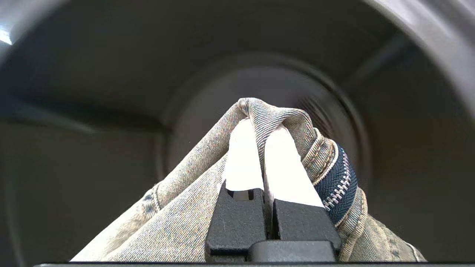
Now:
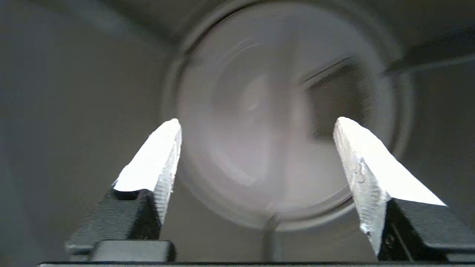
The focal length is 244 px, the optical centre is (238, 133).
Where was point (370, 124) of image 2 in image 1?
hidden
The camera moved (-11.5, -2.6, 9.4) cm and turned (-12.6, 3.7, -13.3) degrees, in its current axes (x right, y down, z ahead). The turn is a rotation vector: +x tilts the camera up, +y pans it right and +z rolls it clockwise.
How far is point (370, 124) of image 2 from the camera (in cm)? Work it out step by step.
Match in image 1: hidden, so can't triangulate
Depth: about 64.0 cm
